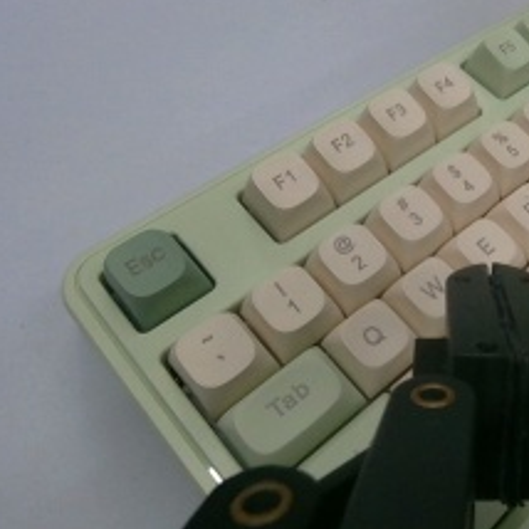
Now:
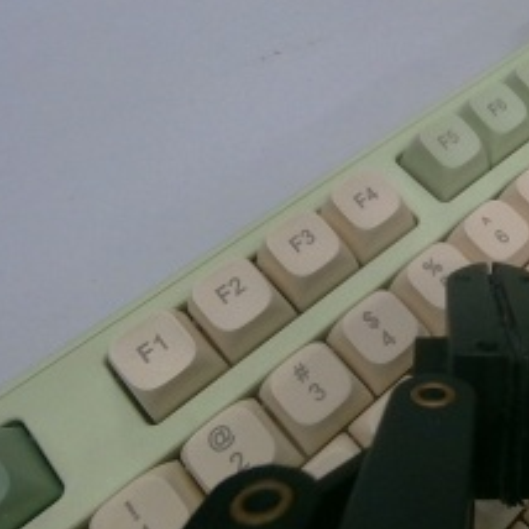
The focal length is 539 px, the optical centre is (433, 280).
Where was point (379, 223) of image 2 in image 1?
[456, 105]
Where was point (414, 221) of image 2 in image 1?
[478, 111]
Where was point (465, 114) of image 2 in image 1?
[520, 29]
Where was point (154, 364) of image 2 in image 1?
[286, 191]
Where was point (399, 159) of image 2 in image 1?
[465, 64]
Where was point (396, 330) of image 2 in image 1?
[474, 180]
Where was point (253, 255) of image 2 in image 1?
[359, 119]
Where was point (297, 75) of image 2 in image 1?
[356, 13]
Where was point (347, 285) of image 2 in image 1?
[429, 153]
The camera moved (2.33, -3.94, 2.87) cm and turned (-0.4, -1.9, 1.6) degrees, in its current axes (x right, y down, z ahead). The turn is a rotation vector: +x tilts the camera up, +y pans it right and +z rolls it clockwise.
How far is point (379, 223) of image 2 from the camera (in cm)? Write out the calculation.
In image 1: (456, 105)
Lens distortion: small
Without the rotation = (456, 105) rotated by (0.4, 1.9, -1.6) degrees = (469, 100)
Shift in y = 100 - 223 = -123 px
Pixels from centre = 100 - 280 = -180 px
Depth = (focal length × move down - pixels from centre × move ahead) / shift = (539 × (-3.94) - (-180) × 2.87) / (-123) = (-2123.66 - (-516.6)) / (-123) = -1607.06 / (-123) = 13.1 cm
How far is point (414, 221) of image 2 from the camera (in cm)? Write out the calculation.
In image 1: (478, 111)
Lens distortion: small
Without the rotation = (478, 111) rotated by (0.4, 1.9, -1.6) degrees = (491, 105)
Shift in y = 105 - 221 = -116 px
Pixels from centre = 105 - 280 = -175 px
Depth = (focal length × move down - pixels from centre × move ahead) / shift = (539 × (-3.94) - (-175) × 2.87) / (-116) = (-2123.66 - (-502.25)) / (-116) = -1621.41 / (-116) = 14.0 cm
